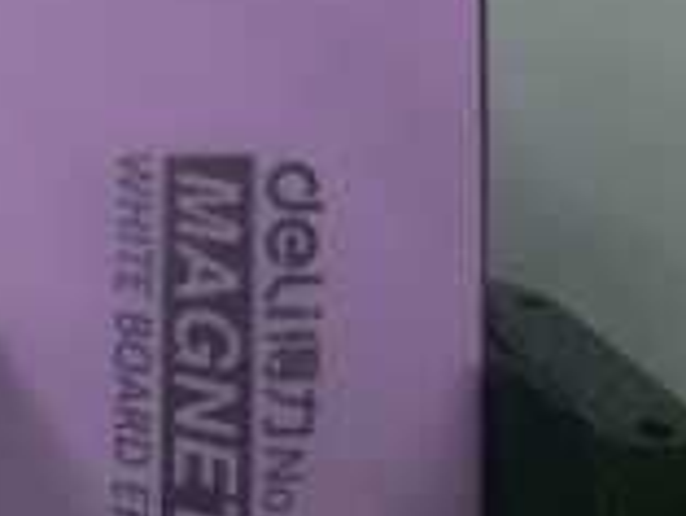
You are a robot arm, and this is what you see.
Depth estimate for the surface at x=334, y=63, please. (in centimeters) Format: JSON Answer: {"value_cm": 8}
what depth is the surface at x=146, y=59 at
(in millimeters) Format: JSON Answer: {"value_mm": 80}
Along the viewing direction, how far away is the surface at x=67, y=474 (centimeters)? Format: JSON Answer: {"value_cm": 8}
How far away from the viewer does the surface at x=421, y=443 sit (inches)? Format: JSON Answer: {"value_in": 3}
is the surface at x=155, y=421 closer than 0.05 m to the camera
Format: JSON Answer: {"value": false}
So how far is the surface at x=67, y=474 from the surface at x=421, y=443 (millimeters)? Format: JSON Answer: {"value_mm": 29}
